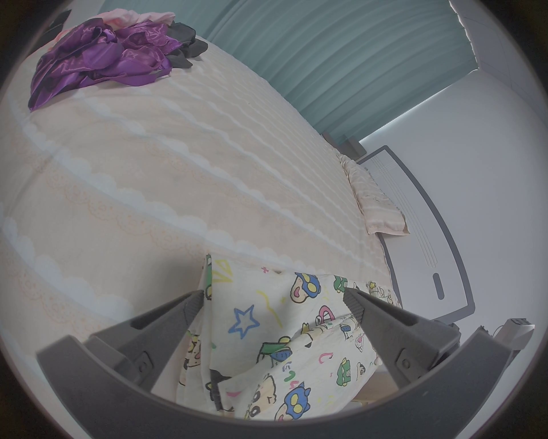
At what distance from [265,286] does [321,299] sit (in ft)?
0.351

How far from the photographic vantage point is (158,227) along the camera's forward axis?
0.096 m

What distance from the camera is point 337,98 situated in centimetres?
107.8

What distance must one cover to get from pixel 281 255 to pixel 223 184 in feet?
0.355

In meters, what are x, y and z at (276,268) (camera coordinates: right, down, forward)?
(0.004, 0.055, 0.162)

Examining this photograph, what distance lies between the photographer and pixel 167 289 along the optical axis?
0.275 feet

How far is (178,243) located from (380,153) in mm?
1644

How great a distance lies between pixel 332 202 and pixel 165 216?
40.3 centimetres

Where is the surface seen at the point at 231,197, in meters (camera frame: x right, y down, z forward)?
(-0.047, -0.025, 0.162)

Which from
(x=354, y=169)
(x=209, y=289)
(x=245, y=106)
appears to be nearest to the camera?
(x=209, y=289)

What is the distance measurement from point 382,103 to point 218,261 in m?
1.885

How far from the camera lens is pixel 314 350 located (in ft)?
0.409

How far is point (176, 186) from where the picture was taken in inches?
4.73

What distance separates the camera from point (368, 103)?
1064 millimetres

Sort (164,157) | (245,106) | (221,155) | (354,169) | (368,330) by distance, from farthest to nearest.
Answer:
(354,169), (245,106), (221,155), (164,157), (368,330)

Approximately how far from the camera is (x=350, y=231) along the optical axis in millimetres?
426

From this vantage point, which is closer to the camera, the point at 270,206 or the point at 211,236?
the point at 211,236

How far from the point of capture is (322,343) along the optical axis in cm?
13.4

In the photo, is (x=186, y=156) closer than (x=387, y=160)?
Yes

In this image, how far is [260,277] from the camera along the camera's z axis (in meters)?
0.121

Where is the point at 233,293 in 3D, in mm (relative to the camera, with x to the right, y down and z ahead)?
(-29, 53, 98)

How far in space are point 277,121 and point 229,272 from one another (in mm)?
486

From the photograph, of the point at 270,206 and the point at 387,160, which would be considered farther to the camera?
the point at 387,160
